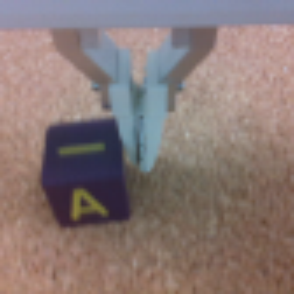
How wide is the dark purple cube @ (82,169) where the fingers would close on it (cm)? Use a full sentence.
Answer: From the image, the width of the dark purple cube @ (82,169) is estimated at 3.4 centimetres.
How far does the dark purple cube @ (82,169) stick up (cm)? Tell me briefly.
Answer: The dark purple cube @ (82,169) stands 3.6 centimetres high.
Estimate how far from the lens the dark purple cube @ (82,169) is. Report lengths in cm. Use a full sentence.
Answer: The picture puts the dark purple cube @ (82,169) at a depth of 15.6 centimetres.
